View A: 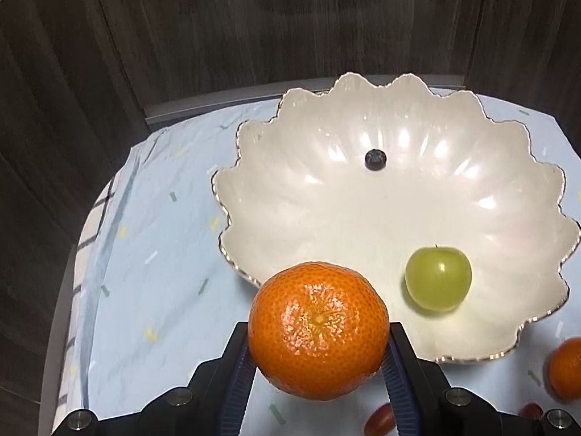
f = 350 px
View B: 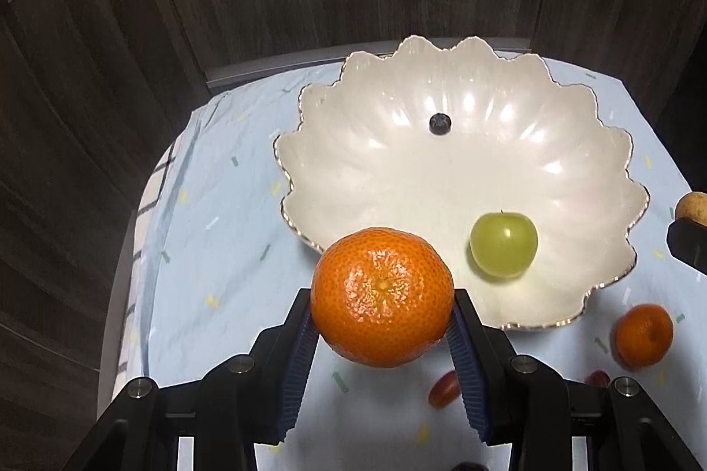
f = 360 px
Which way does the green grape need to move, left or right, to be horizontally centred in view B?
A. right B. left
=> B.
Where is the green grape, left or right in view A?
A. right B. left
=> A.
